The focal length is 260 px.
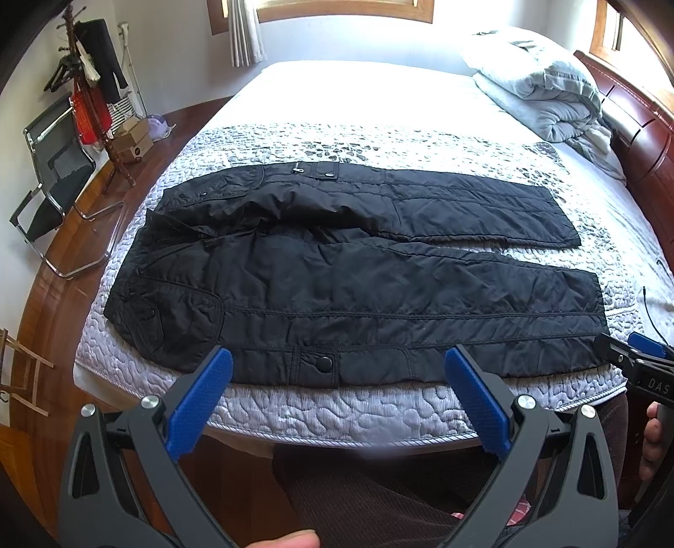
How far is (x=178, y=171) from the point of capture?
1.799 feet

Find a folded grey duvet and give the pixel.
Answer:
[544, 84]

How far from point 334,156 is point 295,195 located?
23.0 cm

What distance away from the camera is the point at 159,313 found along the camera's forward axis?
30.8 cm

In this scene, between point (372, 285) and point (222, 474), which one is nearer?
point (372, 285)

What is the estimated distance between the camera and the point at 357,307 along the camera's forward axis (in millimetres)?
319

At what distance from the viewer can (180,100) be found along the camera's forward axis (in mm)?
1615

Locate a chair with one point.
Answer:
(51, 181)

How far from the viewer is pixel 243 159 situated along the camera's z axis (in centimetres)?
55.5

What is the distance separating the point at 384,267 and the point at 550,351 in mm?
295

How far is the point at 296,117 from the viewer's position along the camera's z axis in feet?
2.28

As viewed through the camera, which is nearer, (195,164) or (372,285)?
(372,285)

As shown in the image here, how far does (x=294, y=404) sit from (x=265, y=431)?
0.176 ft

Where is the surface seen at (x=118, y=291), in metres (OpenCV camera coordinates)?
(-0.376, 0.023, 0.323)

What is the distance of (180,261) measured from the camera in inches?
13.08

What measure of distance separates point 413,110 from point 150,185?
5.315 ft

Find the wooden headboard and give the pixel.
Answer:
[645,139]

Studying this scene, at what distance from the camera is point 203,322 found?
303 mm

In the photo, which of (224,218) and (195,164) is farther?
(195,164)

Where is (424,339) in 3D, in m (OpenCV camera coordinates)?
(0.108, 0.077, 0.309)
